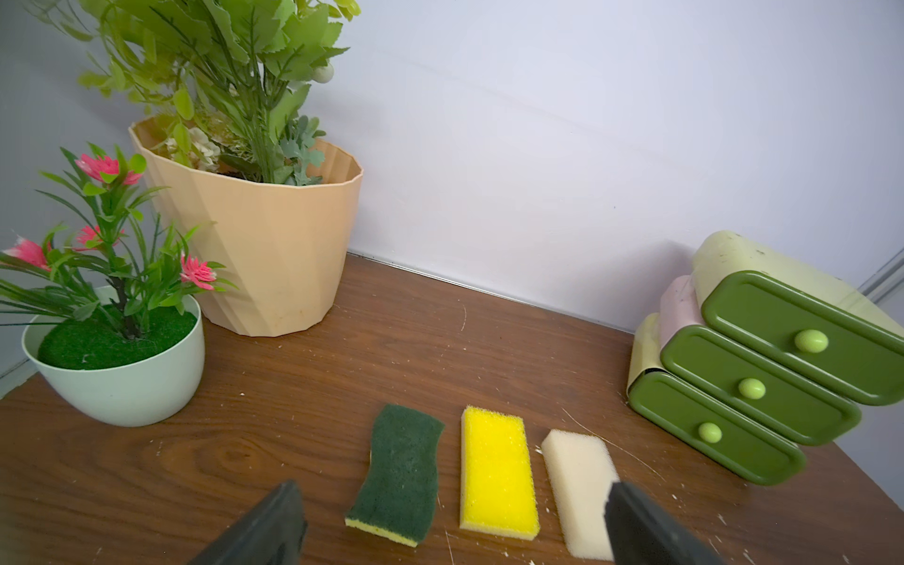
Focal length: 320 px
Question: Fingers open to 5 centimetres. Is the drawer at <751, 450> too wide for them? Answer yes or no.
Answer: Yes.

Question: So to get the small white pot at <133, 395> to the drawer at <751, 450>, are we moving it closer to the camera or farther from the camera?
Answer: Farther.

Question: How do I get the pale sponge at <576, 456> to the location of the small white pot at <133, 395>? Answer in camera directions: left/right, up/down, forward/back.
Answer: Left 37.6 centimetres, up 8.9 centimetres, back 10.4 centimetres.

Question: Which side of the image would the drawer at <751, 450> move toward on its way to the small white pot at <133, 395>, the left or the right?
Answer: Left.

